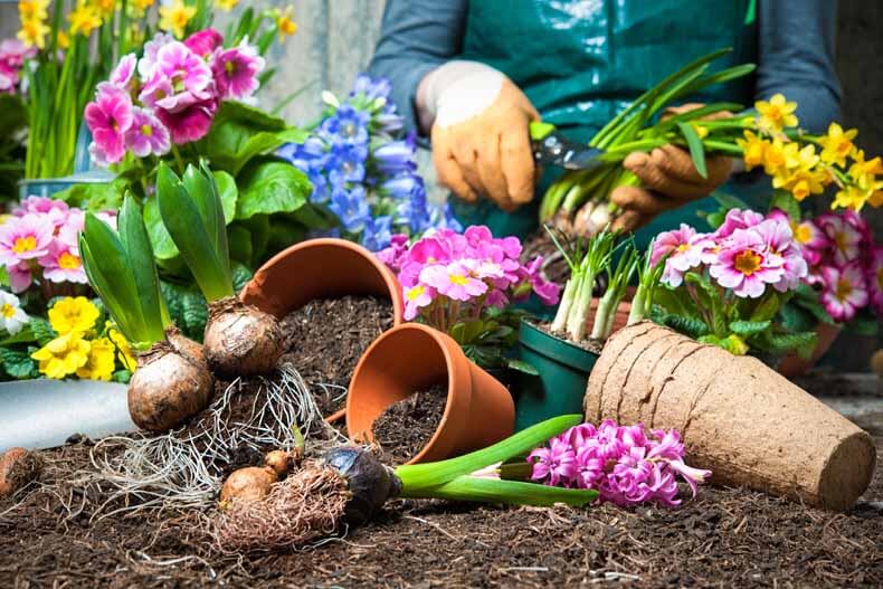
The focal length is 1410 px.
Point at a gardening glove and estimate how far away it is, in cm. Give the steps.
Position in the image: (478, 133)
Edges: (446, 64), (514, 209)
Span in pixels = √((514 − 446)² + (209 − 64)²) = 160 px
Real span ≈ 14.4 cm
Distance from the camera = focal length × real span ÷ span in pixels = 1410 × 14.4 ÷ 160 = 126.9 cm
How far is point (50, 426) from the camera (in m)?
1.056
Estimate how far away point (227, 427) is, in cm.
95.3
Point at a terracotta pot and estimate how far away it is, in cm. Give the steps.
Position in the image: (425, 370)
Edges: (360, 363), (514, 424)
Span in pixels = √((514 − 360)² + (424 − 363)²) = 166 px
Real span ≈ 12.0 cm
Distance from the camera = focal length × real span ÷ span in pixels = 1410 × 12.0 ÷ 166 = 101.9 cm
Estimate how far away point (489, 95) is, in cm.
126.3
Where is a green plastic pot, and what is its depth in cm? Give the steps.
Position in the image: (551, 377)
Edges: (542, 420), (557, 338)
Span in pixels = √((557 − 542)² + (420 − 338)²) = 83 px
Real span ≈ 6.3 cm
Distance from the camera = focal length × real span ÷ span in pixels = 1410 × 6.3 ÷ 83 = 107.0 cm
